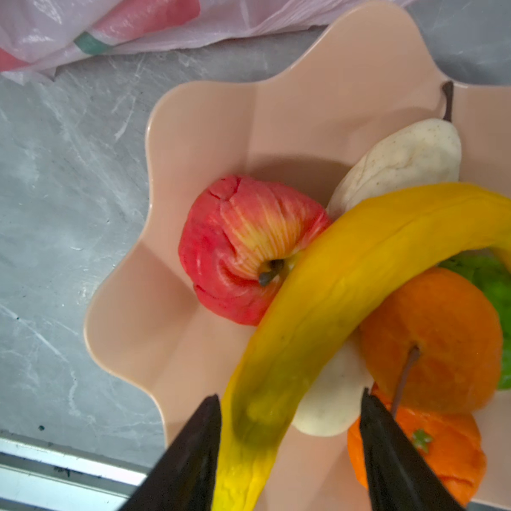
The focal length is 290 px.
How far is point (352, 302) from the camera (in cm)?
9.2
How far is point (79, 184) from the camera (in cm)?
18.2
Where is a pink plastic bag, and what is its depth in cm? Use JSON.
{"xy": [16, 38], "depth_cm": 12.3}
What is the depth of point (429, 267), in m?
0.104
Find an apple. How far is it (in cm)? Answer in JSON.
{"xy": [254, 222], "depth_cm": 10.9}
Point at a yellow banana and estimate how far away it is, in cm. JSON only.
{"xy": [411, 228], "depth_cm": 9.7}
